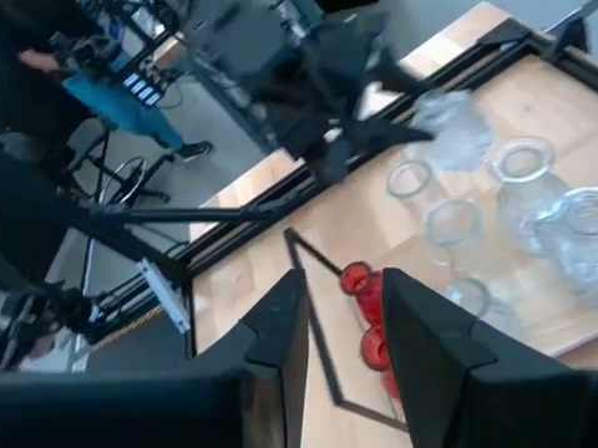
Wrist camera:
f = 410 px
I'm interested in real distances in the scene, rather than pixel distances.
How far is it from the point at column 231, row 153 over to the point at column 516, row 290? 223.8 centimeters
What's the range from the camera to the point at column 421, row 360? 7.6 centimeters
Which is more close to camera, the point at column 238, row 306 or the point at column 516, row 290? the point at column 516, row 290
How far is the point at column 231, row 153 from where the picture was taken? 250.0 centimeters
